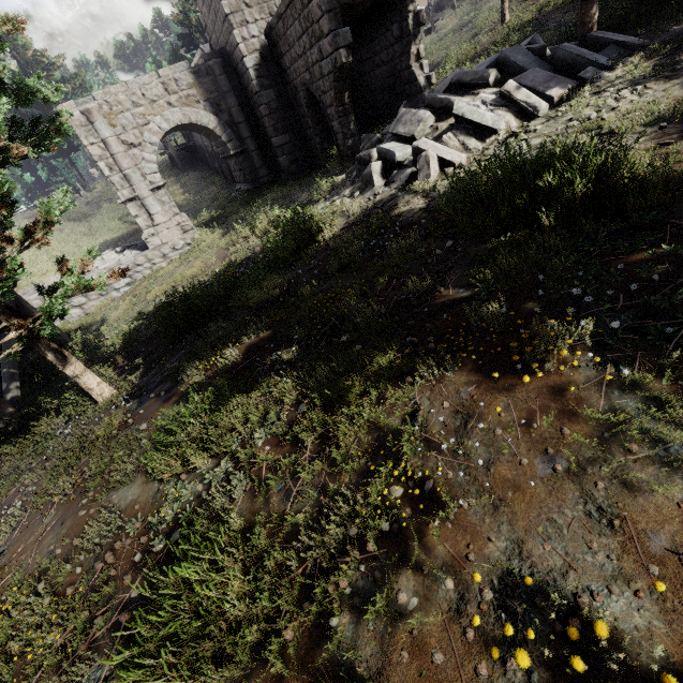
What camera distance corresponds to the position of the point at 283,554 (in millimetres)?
2555

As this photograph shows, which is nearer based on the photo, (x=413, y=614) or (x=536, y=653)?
(x=536, y=653)

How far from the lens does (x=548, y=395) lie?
2503mm

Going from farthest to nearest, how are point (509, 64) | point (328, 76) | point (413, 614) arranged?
point (328, 76) → point (509, 64) → point (413, 614)

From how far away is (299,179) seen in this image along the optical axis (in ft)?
49.4

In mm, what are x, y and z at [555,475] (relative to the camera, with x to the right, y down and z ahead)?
(1331, 833, 2127)

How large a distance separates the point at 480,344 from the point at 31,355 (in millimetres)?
18774

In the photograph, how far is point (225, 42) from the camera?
1469 centimetres

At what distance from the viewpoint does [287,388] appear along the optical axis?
4154 millimetres

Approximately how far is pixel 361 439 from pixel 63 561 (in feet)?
12.7

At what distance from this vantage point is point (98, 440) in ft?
19.2

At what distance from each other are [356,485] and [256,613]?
42.4 inches

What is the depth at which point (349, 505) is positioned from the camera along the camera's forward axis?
2675 millimetres

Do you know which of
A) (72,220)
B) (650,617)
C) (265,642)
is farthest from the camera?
(72,220)

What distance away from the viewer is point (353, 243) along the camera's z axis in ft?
20.1

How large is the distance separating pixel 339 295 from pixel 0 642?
530 cm

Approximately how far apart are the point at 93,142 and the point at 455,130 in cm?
1523

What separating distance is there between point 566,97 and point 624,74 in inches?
36.6

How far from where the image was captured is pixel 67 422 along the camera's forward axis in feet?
26.8

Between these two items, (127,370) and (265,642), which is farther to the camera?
(127,370)

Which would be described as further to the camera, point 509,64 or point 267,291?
point 509,64

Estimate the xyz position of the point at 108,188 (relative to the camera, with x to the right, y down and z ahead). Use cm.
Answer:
(-2421, -1594, 3575)

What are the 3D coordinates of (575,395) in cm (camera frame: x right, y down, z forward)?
(165, 38, 242)
